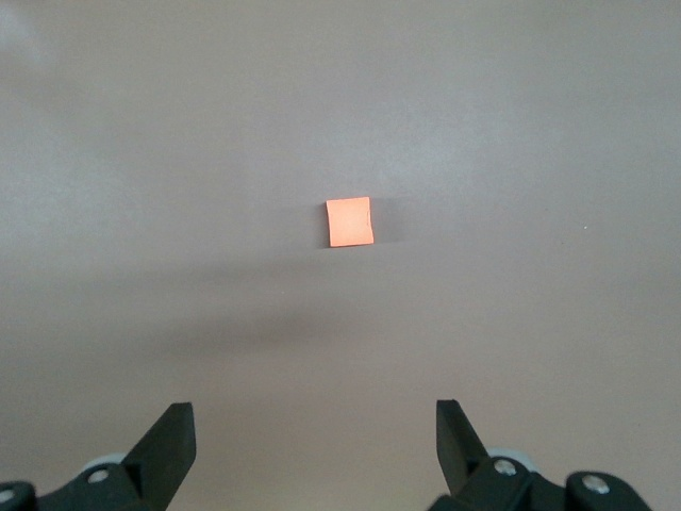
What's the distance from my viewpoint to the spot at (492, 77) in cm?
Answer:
58
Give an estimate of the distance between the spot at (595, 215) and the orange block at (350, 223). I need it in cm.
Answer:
36
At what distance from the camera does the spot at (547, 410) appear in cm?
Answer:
64
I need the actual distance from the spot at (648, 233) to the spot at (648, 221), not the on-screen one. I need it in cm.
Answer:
2
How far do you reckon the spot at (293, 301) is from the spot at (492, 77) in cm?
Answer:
44
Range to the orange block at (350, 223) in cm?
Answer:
57
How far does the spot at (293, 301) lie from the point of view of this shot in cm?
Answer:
62
